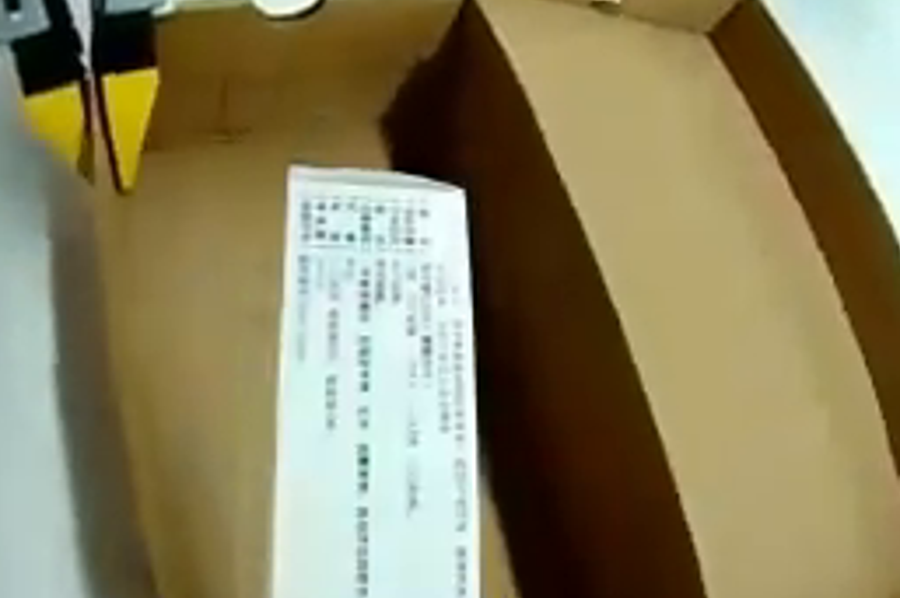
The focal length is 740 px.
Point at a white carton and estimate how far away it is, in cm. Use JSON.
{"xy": [372, 557], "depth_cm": 9.3}
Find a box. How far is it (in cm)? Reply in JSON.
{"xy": [740, 519], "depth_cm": 21.2}
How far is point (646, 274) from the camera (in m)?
0.237
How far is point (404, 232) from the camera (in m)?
0.107
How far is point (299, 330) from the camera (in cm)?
10.1
